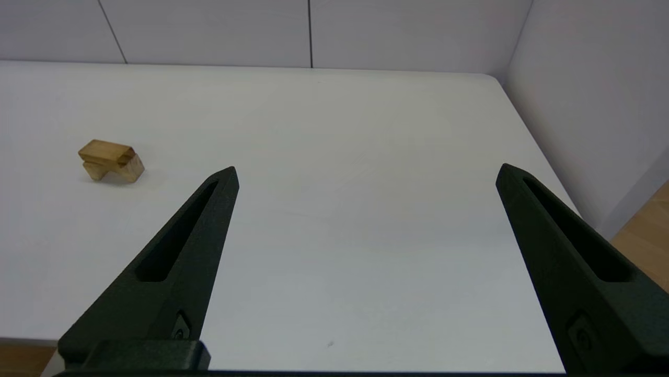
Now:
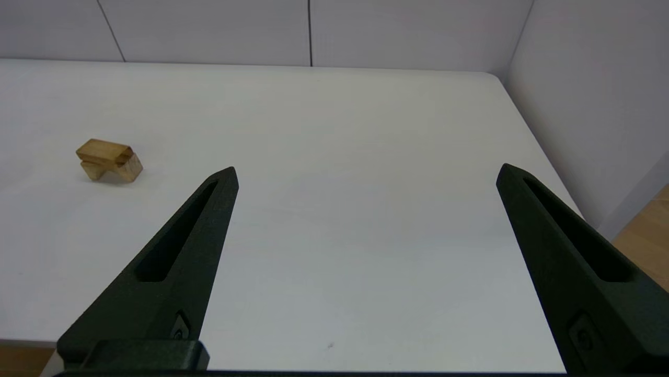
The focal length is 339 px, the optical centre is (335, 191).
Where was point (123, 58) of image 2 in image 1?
[125, 60]
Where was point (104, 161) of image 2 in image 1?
[106, 161]
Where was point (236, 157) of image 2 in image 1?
[237, 158]
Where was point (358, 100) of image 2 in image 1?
[358, 102]
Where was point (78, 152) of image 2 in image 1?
[80, 152]
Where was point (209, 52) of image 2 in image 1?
[210, 53]
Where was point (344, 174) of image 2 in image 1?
[344, 175]
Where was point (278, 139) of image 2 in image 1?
[278, 140]
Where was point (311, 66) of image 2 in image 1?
[312, 67]
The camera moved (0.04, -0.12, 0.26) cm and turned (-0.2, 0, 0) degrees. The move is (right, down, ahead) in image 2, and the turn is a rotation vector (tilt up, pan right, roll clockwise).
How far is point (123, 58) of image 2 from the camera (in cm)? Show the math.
Match in image 1: (125, 60)
Lens distortion: small
With the camera's turn undone = (125, 60) rotated by (0.2, 0, 0) degrees = (125, 59)
Parallax in x = 125 - 123 = 2 px, too small to triangulate
Depth by eye ≈ 70.0 cm
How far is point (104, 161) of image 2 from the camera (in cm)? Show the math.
Match in image 1: (106, 161)
Lens distortion: small
With the camera's turn undone = (106, 161) rotated by (0.2, 0, 0) degrees = (106, 160)
Parallax in x = 106 - 104 = 2 px, too small to triangulate
Depth by eye ≈ 41.6 cm
